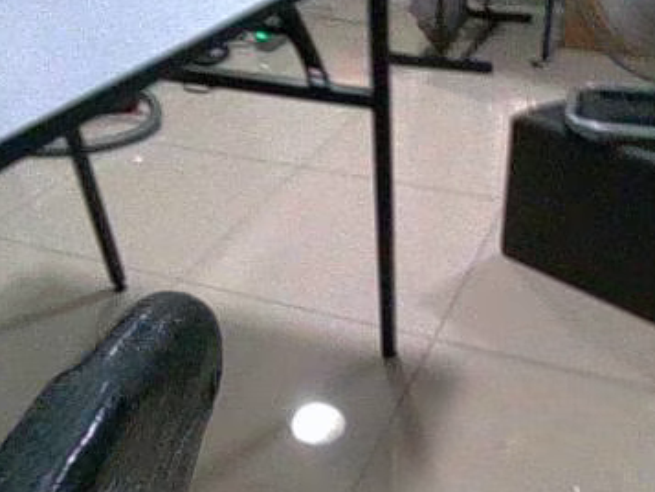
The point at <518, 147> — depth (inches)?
The point at <518, 147> lies at roughly 50.3 inches from the camera.
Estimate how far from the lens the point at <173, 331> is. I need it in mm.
The depth of the point at <173, 331> is 93 millimeters.
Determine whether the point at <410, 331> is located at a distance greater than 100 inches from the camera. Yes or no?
no
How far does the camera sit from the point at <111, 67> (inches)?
From the lens, the point at <111, 67> is about 19.0 inches away.
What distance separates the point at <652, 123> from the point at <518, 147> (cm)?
The estimated distance from the point at <518, 147> to the point at <652, 123> is 22.1 centimeters.
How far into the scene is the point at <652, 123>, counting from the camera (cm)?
In this image, the depth of the point at <652, 123> is roughly 117.6 centimeters.
